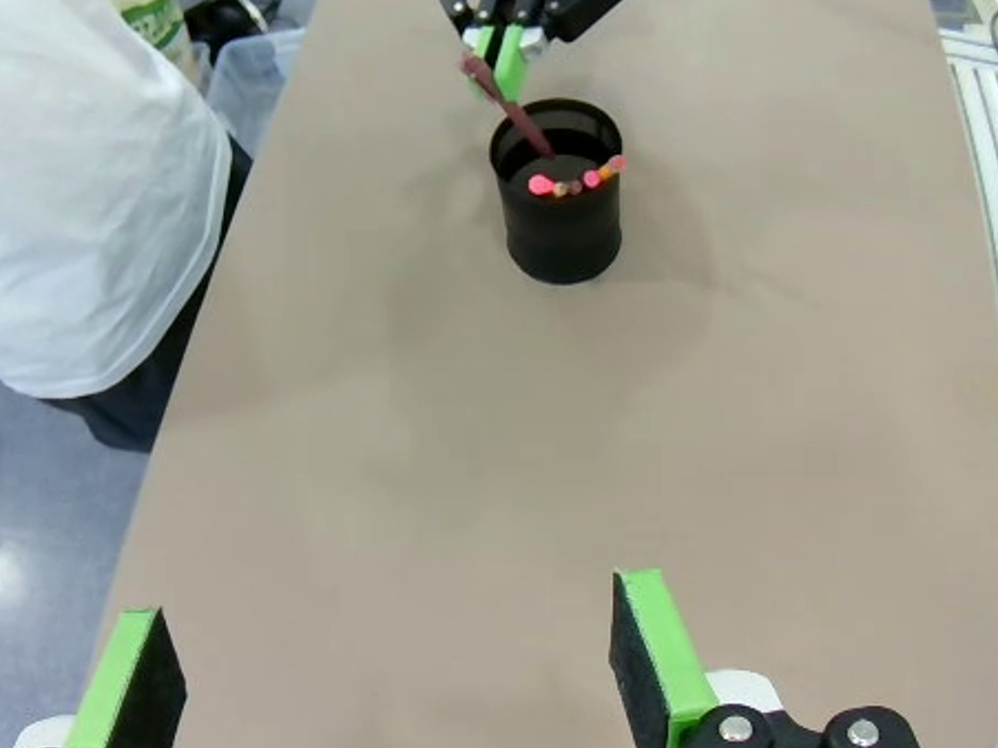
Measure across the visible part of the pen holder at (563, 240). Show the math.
True size ~ 12.4 cm
Opposite edges: (555, 100), (555, 282)
Size in pixels = 282 - 100 = 182 px
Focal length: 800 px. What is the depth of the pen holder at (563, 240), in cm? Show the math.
Depth = focal length * true size / size in pixels = 800 * 12.4 / 182 = 54.5 cm
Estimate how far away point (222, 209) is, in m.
0.820
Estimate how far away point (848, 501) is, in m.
0.441
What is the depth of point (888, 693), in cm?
38.8
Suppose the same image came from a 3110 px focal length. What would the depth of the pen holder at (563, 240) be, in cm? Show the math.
Depth = focal length * true size / size in pixels = 3110 * 12.4 / 182 = 211.9 cm
